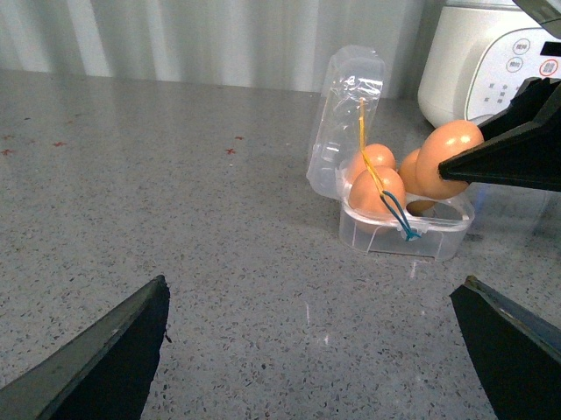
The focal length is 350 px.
**To get the tool pointing straight at the egg near [458, 136], which way do I go and by how much? Answer in millimetres. No need to be exact.**
106 millimeters to the right and 2 millimeters up, then it's aligned.

**what's the forward distance to the egg near [458, 136] from the fingertips along the gripper's axis
Answer in millimetres. No need to be exact.**
Around 140 millimeters to go.

